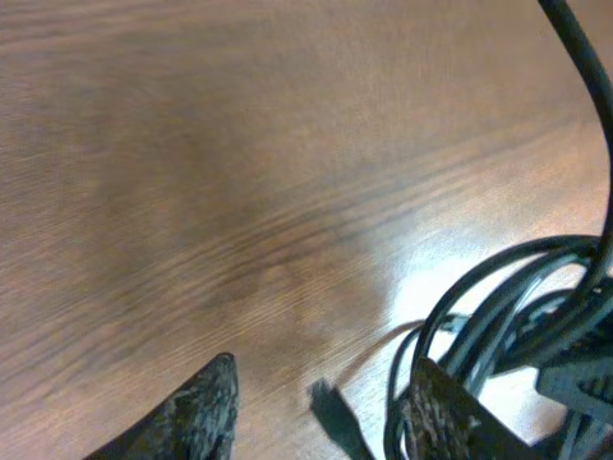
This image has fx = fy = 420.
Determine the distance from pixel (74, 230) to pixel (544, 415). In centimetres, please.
41.7 cm

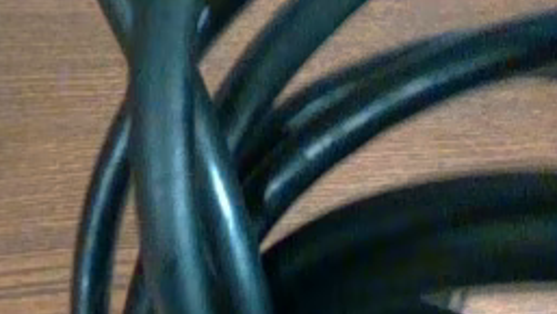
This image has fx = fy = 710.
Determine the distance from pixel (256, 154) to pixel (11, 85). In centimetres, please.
21.2 cm

